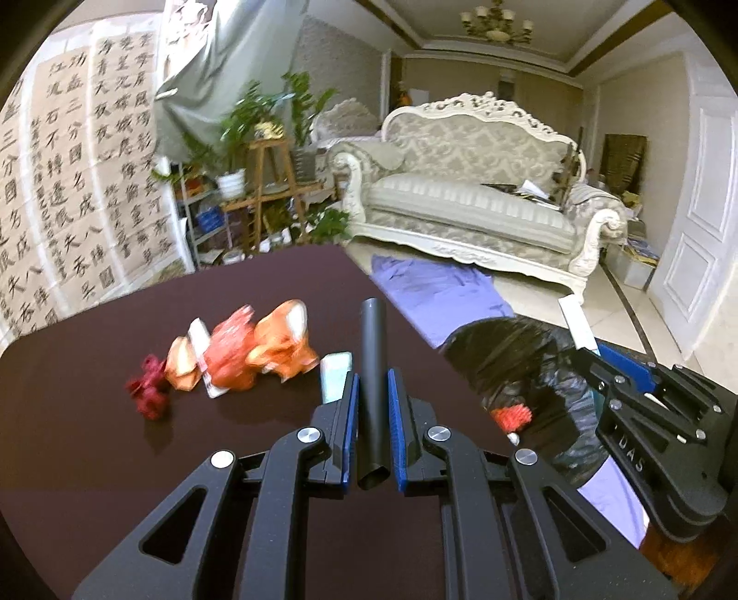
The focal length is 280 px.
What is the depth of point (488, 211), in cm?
137.3
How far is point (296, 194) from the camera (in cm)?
132.6
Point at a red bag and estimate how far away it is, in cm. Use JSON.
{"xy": [231, 358], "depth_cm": 19.2}
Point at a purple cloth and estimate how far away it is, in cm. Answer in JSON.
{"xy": [443, 286], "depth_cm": 148.3}
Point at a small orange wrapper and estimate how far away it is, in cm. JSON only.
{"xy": [182, 369], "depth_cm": 20.4}
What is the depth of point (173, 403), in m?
0.19
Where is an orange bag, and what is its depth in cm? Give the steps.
Location: (282, 344)
Endpoints: (270, 313), (287, 380)
Apparent size = sqrt((287 - 270)**2 + (380 - 313)**2) = 69 px
Real size ~ 5.1 cm
Depth = focal length * real size / apparent size = 280 * 5.1 / 69 = 20.7 cm
